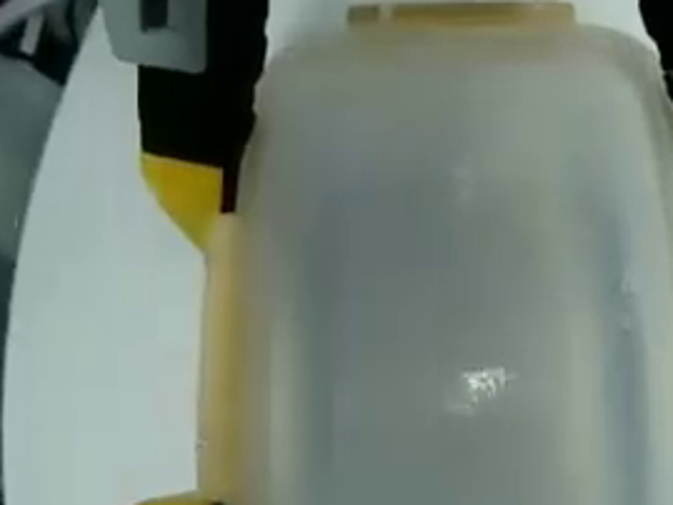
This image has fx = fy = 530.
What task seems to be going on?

Gripping or handling a plastic container

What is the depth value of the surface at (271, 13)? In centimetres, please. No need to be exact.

It's roughly 24 centimetres from the lens.

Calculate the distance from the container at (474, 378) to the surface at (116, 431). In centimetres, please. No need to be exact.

Approximately 14 centimetres.

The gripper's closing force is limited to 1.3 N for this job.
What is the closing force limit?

The closing force limit is 1.3 N.

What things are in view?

A translucent plastic container, black and yellow gripper parts, and a white surface are in view.

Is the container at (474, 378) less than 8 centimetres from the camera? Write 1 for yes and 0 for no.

0

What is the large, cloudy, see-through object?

A plastic container

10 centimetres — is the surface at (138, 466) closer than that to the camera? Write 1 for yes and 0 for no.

0

